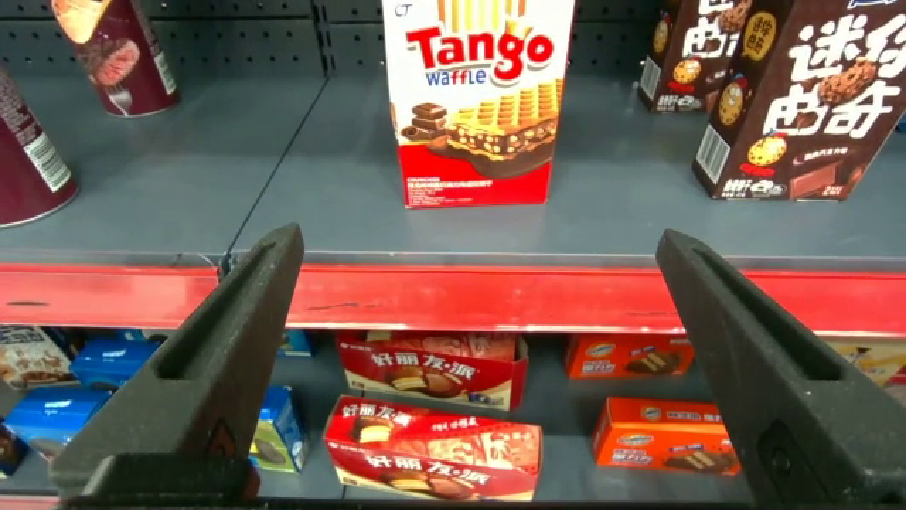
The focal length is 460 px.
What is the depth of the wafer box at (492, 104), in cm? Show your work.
Physical size ≈ 11.0 cm
Edges: (391, 104), (561, 104)
Size in pixels = 561 - 391 = 170 px
Distance from the camera = focal length · physical size / size in pixels = 460 · 11.0 / 170 = 29.8 cm
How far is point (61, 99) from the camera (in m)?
0.461
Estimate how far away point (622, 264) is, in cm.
29.2
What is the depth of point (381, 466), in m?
0.540
